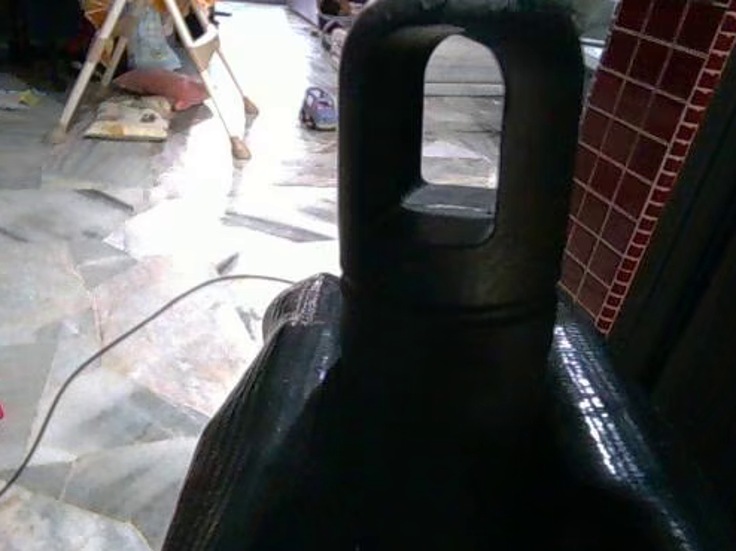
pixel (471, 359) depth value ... 6.1 centimetres.
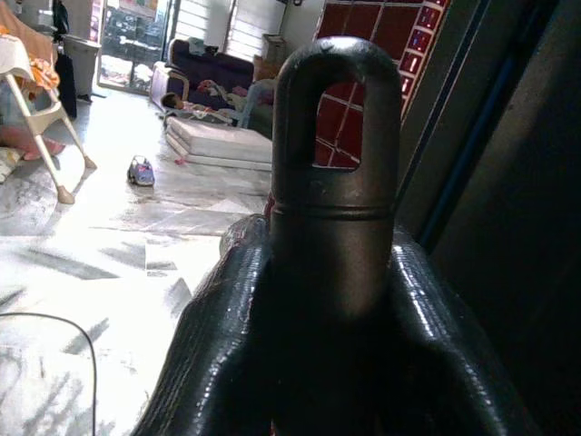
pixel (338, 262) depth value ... 6.1 centimetres.
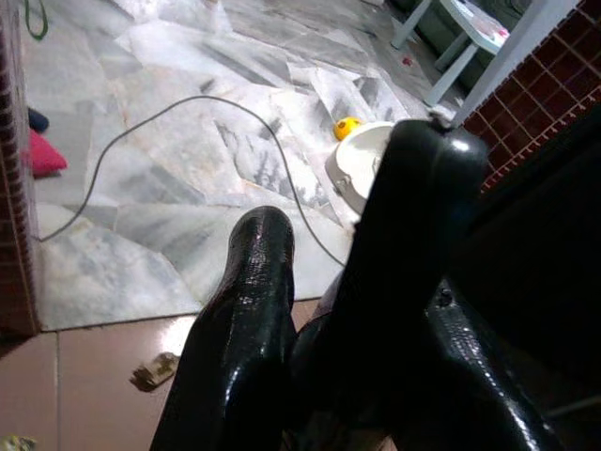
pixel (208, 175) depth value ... 113.1 centimetres.
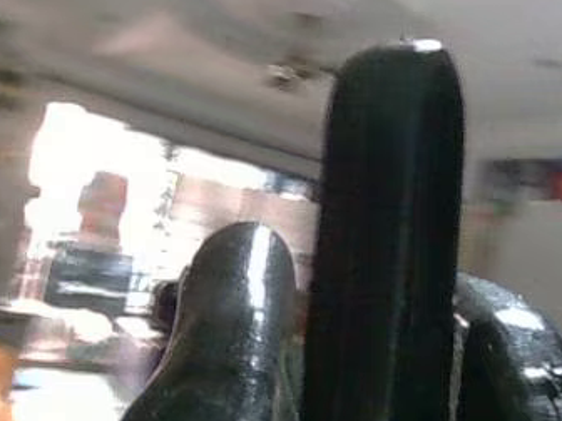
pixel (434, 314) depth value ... 6.8 centimetres.
